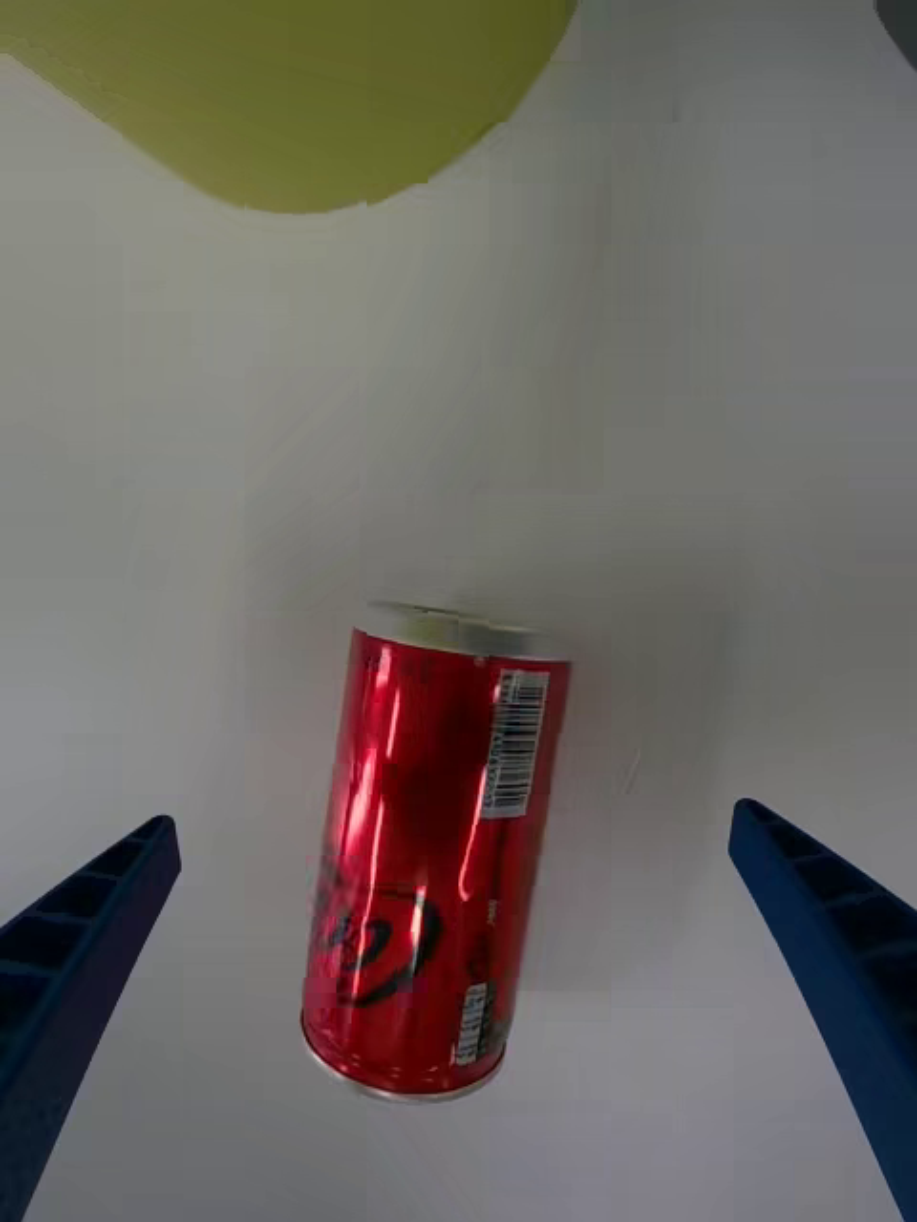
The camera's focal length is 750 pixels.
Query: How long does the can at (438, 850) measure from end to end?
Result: 10.5 cm
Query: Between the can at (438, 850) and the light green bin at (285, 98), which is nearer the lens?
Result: the can
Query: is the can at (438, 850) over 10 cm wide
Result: no
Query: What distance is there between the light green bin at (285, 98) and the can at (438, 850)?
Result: 19.2 cm
